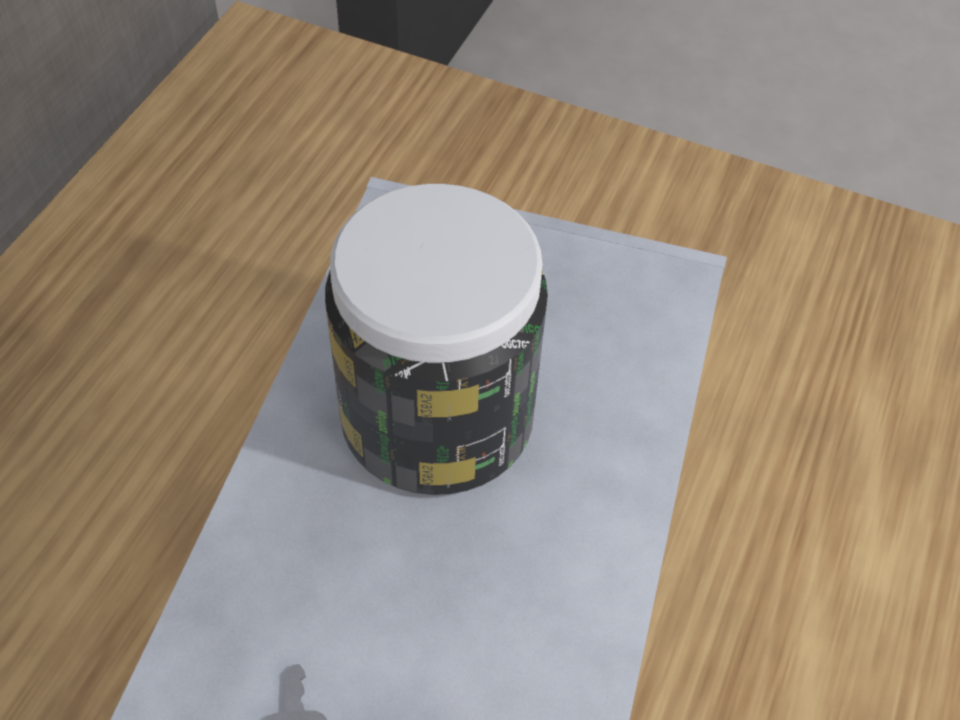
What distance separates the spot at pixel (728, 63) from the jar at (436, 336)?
My estimate is 1.740 m.

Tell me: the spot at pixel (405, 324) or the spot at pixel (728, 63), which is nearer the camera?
The spot at pixel (405, 324) is in front.

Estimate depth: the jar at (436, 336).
Roughly 0.404 m.

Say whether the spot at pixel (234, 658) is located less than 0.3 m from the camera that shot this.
No

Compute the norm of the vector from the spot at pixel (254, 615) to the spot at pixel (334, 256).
About 0.149 m, straight-line.

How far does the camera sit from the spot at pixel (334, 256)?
Roughly 0.425 m from the viewpoint.

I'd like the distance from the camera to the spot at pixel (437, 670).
The spot at pixel (437, 670) sits about 0.445 m away.

